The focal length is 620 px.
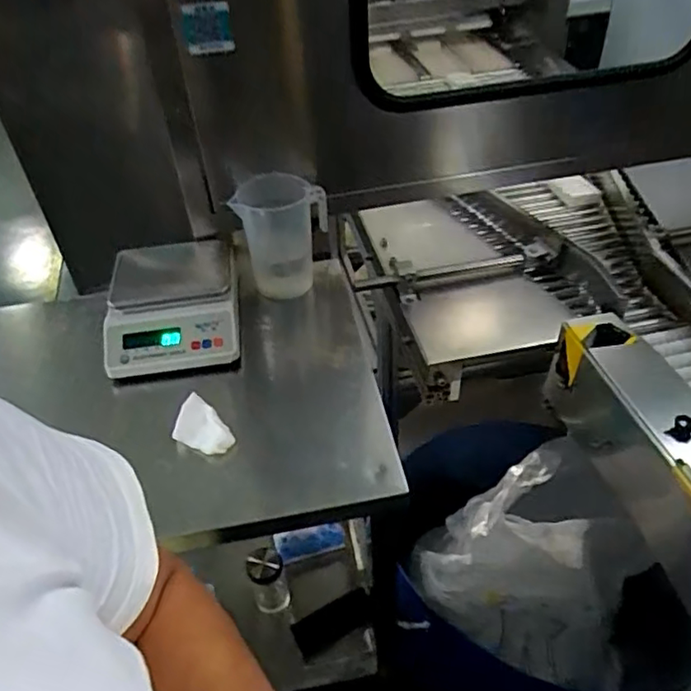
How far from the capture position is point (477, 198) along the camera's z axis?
1.189m

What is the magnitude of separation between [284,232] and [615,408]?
64.5 cm

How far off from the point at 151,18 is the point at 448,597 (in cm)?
99.8

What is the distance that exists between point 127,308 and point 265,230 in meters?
0.253

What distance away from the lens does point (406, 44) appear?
2.009 m

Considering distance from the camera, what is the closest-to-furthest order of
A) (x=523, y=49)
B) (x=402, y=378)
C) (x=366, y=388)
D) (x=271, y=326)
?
(x=366, y=388) → (x=271, y=326) → (x=402, y=378) → (x=523, y=49)

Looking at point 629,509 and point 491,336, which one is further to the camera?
point 491,336

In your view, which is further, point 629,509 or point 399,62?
point 399,62

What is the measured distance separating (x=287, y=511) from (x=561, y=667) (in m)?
0.655

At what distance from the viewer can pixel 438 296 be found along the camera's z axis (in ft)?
3.479

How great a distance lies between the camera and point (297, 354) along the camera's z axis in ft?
3.162

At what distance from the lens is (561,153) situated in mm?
1057

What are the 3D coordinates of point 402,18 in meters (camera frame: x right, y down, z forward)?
(0.192, -1.095, 2.068)

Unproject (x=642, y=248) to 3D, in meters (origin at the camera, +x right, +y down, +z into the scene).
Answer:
(0.517, -0.168, 1.073)

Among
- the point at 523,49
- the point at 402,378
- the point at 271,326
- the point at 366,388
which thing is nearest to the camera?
the point at 366,388

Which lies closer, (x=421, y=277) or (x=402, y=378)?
(x=421, y=277)

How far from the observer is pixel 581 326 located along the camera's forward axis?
0.890m

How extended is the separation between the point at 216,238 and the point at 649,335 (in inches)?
27.61

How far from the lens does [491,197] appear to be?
3.828ft

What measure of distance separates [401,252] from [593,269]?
0.389m

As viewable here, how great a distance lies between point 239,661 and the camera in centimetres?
38.3

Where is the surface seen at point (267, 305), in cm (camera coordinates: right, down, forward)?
(-12.7, -6.5, 101.0)

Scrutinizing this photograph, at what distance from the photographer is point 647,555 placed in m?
0.946
